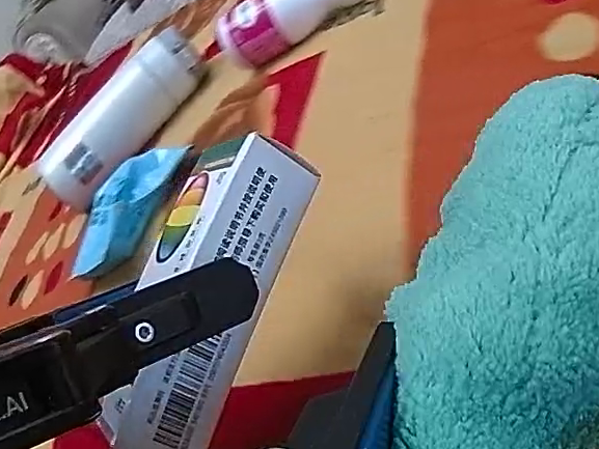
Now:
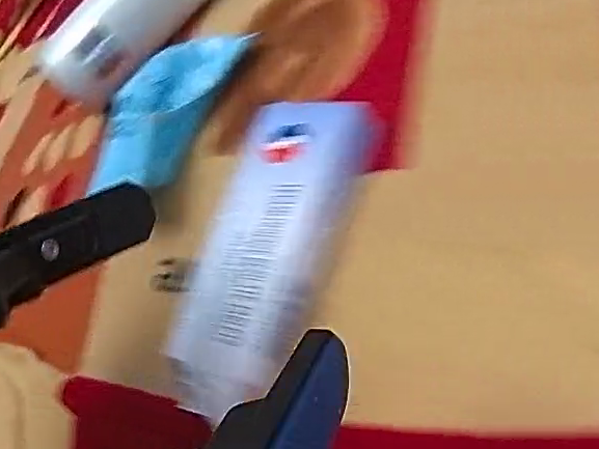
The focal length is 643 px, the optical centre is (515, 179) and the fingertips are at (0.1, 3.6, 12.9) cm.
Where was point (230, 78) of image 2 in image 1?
[174, 177]
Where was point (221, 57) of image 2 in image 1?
[169, 162]
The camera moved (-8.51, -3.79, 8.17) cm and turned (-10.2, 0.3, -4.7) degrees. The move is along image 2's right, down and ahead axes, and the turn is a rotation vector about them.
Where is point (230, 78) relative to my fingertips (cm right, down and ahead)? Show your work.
Match in image 1: (174, 177)
Lens distortion: too large to triangulate
Depth ~ 31.4 cm
Right of the camera ~ -15.1 cm
Down from the camera ~ -5.4 cm
Offset = (right, down, depth) - fingertips = (-15.1, -5.4, 31.4) - (0.1, 3.6, 12.9) = (-15.2, -9.0, 18.5) cm
Between the fingers? no
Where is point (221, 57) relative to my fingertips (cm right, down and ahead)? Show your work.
Match in image 1: (169, 162)
Lens distortion: too large to triangulate
Depth ~ 29.8 cm
Right of the camera ~ -15.0 cm
Down from the camera ~ -6.2 cm
Offset = (right, down, depth) - fingertips = (-15.0, -6.2, 29.8) - (0.1, 3.6, 12.9) = (-15.1, -9.8, 16.9) cm
Between the fingers? no
